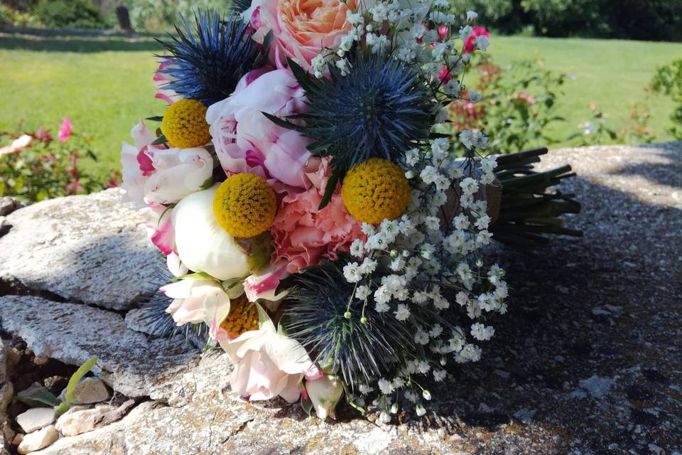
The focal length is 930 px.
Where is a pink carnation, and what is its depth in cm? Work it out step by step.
Pixel: (312, 224)
Edges: (290, 272), (328, 158)
Apparent size = √((328 - 290)² + (272 - 158)²) = 120 px
True size ≈ 5.9 cm
Distance from the camera = focal length · true size / apparent size = 930 · 5.9 / 120 = 45.7 cm
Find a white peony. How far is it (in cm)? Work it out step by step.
Pixel: (207, 239)
Edges: (182, 200), (231, 278)
Apparent size = √((231 - 182)² + (278 - 200)²) = 92 px
True size ≈ 4.5 cm
Distance from the camera = focal length · true size / apparent size = 930 · 4.5 / 92 = 45.5 cm
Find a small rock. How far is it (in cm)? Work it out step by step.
Pixel: (81, 420)
Edges: (57, 429), (113, 409)
Apparent size = √((113 - 57)² + (429 - 409)²) = 59 px
True size ≈ 3.2 cm
Distance from the camera = focal length · true size / apparent size = 930 · 3.2 / 59 = 50.4 cm
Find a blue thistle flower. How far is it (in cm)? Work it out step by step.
Pixel: (364, 111)
Edges: (268, 117), (434, 100)
Apparent size = √((434 - 268)² + (117 - 100)²) = 167 px
True size ≈ 7.8 cm
Distance from the camera = focal length · true size / apparent size = 930 · 7.8 / 167 = 43.4 cm
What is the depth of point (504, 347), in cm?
53.9
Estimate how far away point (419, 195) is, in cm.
45.0
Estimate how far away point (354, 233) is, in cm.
45.9
